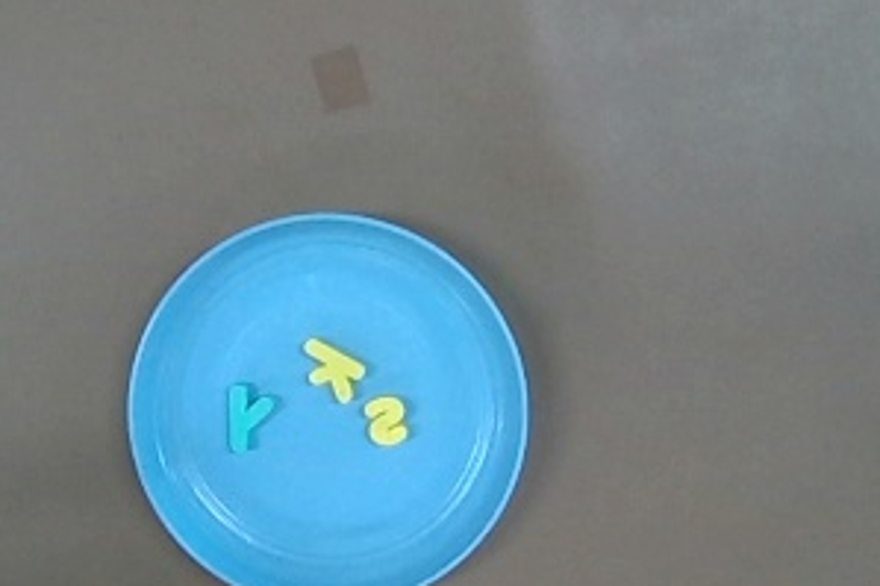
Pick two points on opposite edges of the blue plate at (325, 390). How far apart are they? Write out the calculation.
Physical span ≈ 19.9 cm
Edge pixels: (128, 412), (528, 412)
Span in the image = 528 - 128 = 400 px
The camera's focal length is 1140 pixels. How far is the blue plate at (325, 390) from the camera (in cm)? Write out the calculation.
Depth = focal length * physical span / span in the image = 1140 * 19.9 / 400 = 56.7 cm
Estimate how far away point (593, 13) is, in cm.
57.7
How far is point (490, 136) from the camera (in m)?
0.580
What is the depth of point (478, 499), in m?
0.573
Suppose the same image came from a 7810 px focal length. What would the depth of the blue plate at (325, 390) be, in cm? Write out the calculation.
Depth = focal length * physical span / span in the image = 7810 * 19.9 / 400 = 388.5 cm
